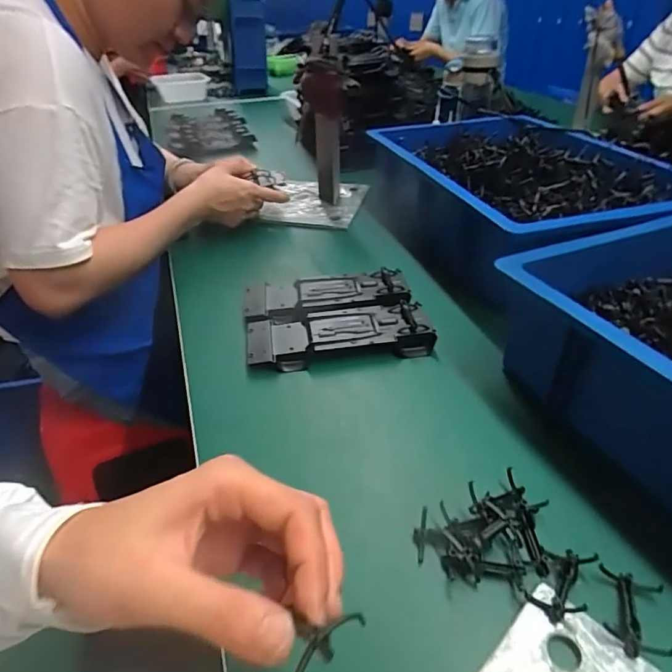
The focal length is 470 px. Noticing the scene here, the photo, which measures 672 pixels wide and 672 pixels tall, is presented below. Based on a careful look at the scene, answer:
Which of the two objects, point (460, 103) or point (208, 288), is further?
point (460, 103)

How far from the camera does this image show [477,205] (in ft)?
1.70

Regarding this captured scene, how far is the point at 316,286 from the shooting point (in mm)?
575

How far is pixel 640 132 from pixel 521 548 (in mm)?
858

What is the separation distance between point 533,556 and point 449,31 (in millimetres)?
2696

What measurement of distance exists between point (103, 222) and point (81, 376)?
9.80 inches

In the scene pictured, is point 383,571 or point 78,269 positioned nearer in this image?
point 383,571

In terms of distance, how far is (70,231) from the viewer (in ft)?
1.72

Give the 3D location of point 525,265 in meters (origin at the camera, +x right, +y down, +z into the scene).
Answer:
(0.170, -0.063, 0.423)

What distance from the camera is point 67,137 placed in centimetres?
51.9

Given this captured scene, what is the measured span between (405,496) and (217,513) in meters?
0.19

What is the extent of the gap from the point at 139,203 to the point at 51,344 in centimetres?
24.1

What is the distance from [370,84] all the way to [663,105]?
698 mm

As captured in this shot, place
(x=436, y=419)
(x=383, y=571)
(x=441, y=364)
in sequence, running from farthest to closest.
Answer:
(x=441, y=364)
(x=436, y=419)
(x=383, y=571)

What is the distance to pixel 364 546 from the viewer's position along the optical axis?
0.33 meters

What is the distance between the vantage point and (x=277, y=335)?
1.675 ft

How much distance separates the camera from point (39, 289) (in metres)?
0.54

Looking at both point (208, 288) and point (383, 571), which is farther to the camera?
point (208, 288)

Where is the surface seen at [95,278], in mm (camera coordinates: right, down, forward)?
(-288, -69, 566)

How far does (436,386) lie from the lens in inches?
18.16

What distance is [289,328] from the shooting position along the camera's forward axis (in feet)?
1.70

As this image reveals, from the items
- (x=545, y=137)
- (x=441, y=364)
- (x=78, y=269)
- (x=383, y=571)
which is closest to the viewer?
(x=383, y=571)

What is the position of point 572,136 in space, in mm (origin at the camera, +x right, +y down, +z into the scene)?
(357, -301, 711)
